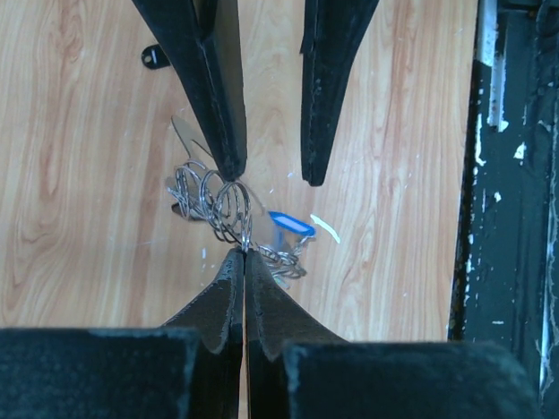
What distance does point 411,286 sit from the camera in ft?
1.098

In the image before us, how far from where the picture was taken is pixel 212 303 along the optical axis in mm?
91

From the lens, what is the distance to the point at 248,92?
0.345m

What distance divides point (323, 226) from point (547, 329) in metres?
0.201

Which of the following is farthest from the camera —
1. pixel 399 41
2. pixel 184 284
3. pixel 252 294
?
pixel 399 41

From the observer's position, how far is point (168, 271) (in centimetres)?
32.9

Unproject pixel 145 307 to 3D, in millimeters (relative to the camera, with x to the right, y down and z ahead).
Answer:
(-116, 85, 326)

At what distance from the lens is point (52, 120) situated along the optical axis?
0.338 meters

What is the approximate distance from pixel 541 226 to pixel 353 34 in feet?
1.109

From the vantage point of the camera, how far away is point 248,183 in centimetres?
33.8

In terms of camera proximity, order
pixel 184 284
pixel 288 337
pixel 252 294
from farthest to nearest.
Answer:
pixel 184 284 > pixel 252 294 > pixel 288 337

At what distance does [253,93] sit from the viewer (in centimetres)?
34.5

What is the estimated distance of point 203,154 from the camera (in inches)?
13.35

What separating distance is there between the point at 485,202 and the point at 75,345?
36.7cm

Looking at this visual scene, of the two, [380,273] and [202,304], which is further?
[380,273]

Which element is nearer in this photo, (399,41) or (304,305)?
(304,305)

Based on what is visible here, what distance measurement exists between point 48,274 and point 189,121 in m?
0.185

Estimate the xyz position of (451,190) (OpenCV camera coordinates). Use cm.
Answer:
(14.6, -1.6, 34.3)

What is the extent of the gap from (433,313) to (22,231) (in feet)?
1.195

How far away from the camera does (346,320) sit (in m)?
0.330

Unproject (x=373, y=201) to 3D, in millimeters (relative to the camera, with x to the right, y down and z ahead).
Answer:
(79, -6, 340)

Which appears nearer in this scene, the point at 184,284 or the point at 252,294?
the point at 252,294

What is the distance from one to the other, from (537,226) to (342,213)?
163mm
